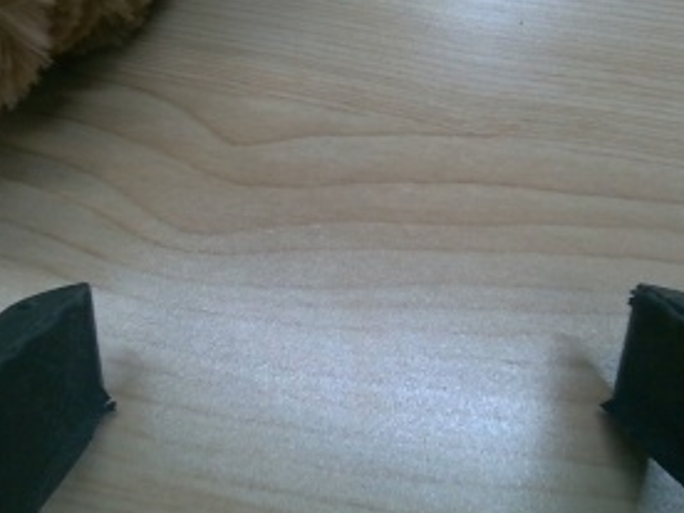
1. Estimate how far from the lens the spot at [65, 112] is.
I'd estimate 0.134 m.
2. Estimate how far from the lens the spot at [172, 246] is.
I'd estimate 0.117 m.
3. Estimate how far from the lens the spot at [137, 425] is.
I'd estimate 0.101 m.
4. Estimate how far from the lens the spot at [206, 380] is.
I'd estimate 0.105 m.
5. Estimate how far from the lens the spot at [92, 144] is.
I'd estimate 0.130 m.
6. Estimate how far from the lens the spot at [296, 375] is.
I'd estimate 0.106 m.
